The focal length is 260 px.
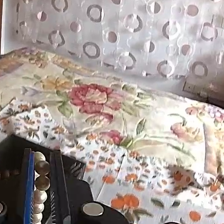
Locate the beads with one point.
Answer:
(37, 214)

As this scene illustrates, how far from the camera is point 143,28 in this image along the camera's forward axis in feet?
6.672

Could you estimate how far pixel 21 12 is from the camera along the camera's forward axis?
2.157m

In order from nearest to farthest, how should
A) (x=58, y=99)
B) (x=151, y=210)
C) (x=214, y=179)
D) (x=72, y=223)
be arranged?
(x=72, y=223) → (x=151, y=210) → (x=214, y=179) → (x=58, y=99)

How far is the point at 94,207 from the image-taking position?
83 millimetres

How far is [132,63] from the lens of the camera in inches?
86.03

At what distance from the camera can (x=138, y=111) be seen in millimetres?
1225

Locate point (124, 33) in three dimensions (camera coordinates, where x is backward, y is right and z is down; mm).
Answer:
(-2080, 120, -641)

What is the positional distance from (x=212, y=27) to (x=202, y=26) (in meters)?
0.090

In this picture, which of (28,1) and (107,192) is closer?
(107,192)

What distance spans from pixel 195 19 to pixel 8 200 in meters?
2.102

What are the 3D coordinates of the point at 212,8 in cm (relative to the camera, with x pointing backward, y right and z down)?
(-183.1, 84.1, -77.4)

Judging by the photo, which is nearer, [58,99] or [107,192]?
[107,192]

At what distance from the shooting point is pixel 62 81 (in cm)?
133.3

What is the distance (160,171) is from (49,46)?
175.8cm

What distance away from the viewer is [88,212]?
0.080 meters

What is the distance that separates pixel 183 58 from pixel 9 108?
1.543 metres

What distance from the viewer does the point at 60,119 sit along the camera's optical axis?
1.041 metres
